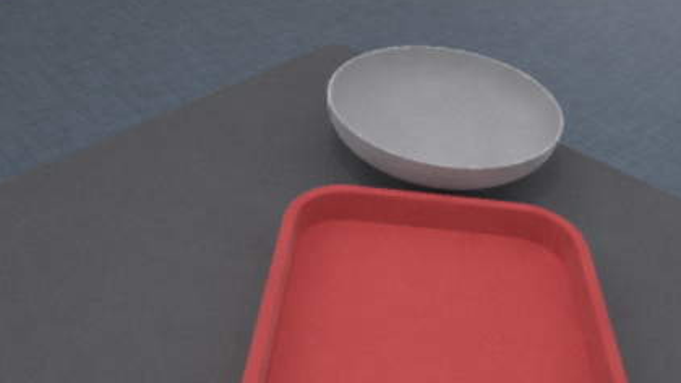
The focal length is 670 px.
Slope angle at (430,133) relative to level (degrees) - 0°
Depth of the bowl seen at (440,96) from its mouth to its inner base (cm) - 3.5 centimetres
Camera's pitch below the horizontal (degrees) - 38°
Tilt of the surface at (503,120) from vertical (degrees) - 62°
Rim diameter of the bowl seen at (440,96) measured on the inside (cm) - 14.1 centimetres
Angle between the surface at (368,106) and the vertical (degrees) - 61°
